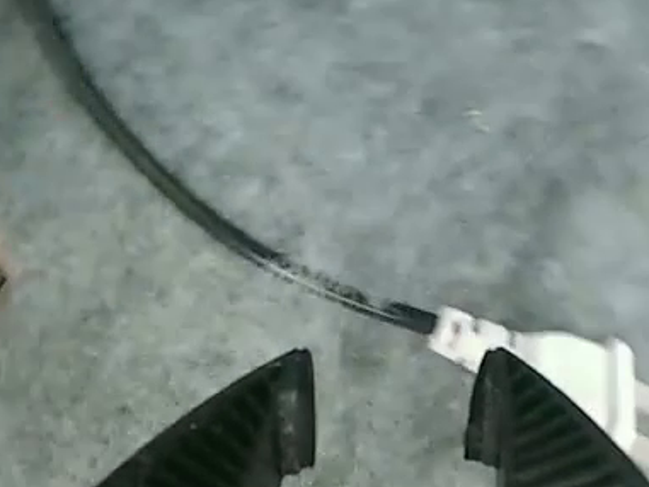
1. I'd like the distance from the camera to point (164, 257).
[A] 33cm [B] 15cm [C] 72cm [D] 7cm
[B] 15cm
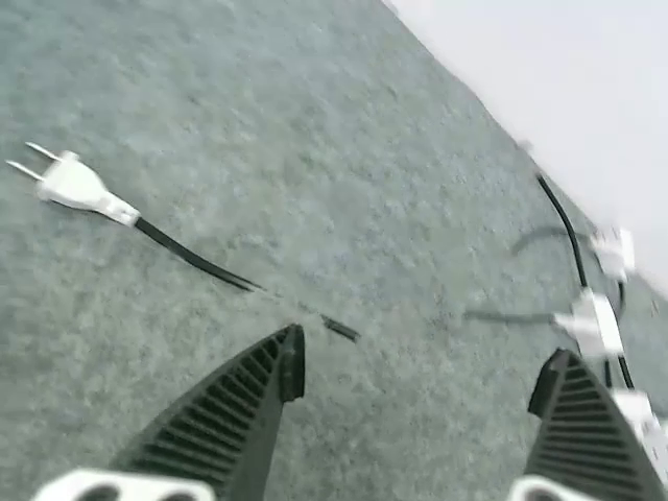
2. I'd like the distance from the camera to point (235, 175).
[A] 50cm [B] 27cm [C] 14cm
[B] 27cm
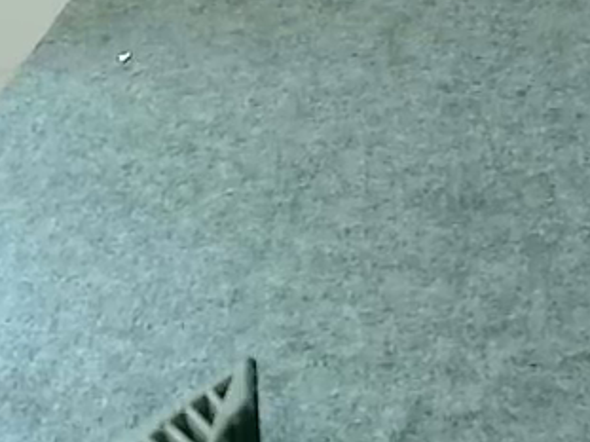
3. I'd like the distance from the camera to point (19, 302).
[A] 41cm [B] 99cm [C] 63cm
[A] 41cm
